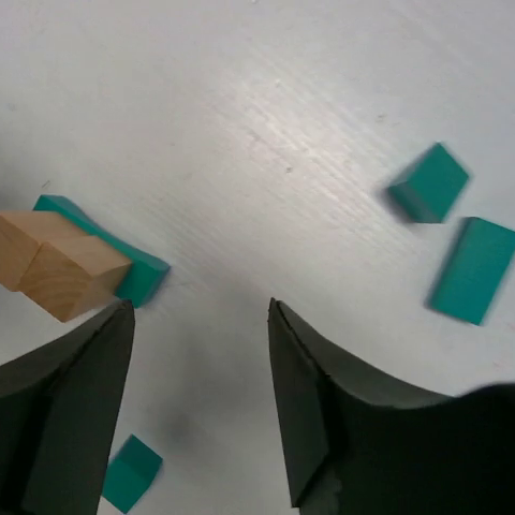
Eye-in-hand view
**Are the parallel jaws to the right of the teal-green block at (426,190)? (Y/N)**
N

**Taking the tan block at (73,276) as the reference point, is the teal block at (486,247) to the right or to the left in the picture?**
Right

